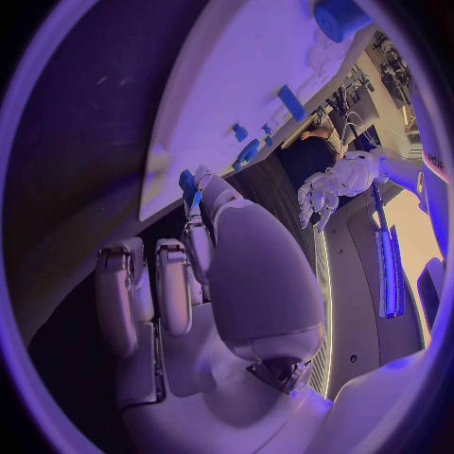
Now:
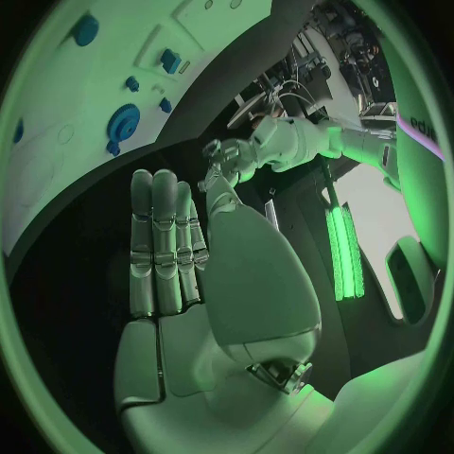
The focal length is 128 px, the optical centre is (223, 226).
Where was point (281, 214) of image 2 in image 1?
[329, 235]
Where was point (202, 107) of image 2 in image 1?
[279, 137]
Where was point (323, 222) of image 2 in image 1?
[373, 244]
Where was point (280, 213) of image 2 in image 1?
[328, 234]
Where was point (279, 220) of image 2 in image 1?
[327, 242]
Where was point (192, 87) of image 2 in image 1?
[281, 126]
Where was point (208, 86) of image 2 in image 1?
[289, 123]
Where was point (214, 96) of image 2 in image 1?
[288, 128]
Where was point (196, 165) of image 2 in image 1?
[257, 182]
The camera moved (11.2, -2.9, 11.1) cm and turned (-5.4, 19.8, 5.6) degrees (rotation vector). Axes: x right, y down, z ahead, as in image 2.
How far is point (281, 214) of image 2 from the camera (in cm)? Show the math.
In image 1: (329, 235)
Lens distortion: too large to triangulate
Depth by eye ≈ 263.0 cm
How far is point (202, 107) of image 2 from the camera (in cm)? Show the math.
In image 1: (279, 137)
Lens distortion: too large to triangulate
Depth by eye ≈ 37.5 cm
